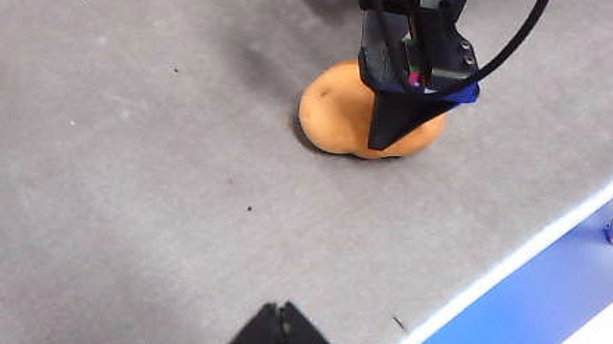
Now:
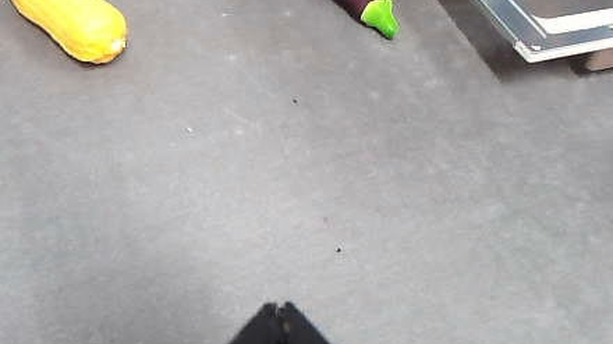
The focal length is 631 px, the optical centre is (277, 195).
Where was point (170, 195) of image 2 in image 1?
[67, 194]
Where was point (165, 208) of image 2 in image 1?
[64, 208]
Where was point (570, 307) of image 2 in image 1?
[478, 208]
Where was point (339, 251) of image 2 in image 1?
[249, 209]
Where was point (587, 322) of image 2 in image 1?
[496, 219]
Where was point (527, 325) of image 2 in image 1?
[442, 235]
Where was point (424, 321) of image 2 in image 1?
[344, 256]
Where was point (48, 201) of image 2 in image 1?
out of view
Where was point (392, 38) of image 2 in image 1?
out of view
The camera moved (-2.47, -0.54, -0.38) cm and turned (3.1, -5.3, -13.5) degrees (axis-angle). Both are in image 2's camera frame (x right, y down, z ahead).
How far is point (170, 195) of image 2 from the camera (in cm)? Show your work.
Match in image 1: (67, 194)
Lens distortion: small
Corrected for the turn = (67, 194) rotated by (-3.1, 5.3, 13.5) degrees = (132, 186)
Shift in x = 132 - 170 = -38 px
Pixels from centre = 132 - 277 = -145 px
Depth = (focal length * move right - pixels from centre * move ahead) / shift = (631 * (-2.47) - (-145) * (-0.38)) / (-38) = (-1558.57 - 55.1) / (-38) = -1613.67 / (-38) = 42.5 cm
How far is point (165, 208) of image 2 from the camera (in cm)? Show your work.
Match in image 1: (64, 208)
Lens distortion: small
Corrected for the turn = (64, 208) rotated by (-3.1, 5.3, 13.5) degrees = (125, 199)
Shift in x = 125 - 165 = -40 px
Pixels from centre = 125 - 277 = -152 px
Depth = (focal length * move right - pixels from centre * move ahead) / shift = (631 * (-2.47) - (-152) * (-0.38)) / (-40) = (-1558.57 - 57.76) / (-40) = -1616.33 / (-40) = 40.4 cm
